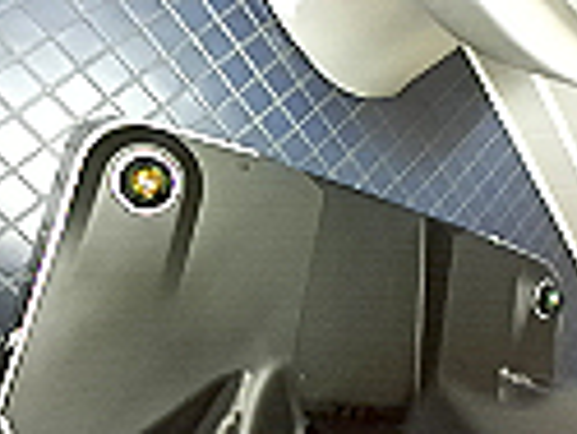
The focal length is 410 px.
What's the depth to pixel <39, 413>?
312 mm from the camera.
Can you see whether pixel <366, 325> or pixel <233, 196> is farther from the camera?
Pixel <366, 325> is further.
Checking: how far is pixel <186, 173> from pixel <320, 302>?
Best guess: 204 mm.
Compare the depth of pixel <320, 302> and pixel <186, 173>. Which is farther?
The farther one is pixel <320, 302>.
From this vantage point, how far off is pixel <279, 297>?
Estimated at 402 mm.
Is distance camera to pixel <270, 399> smaller than 160 mm? Return a boolean.
False
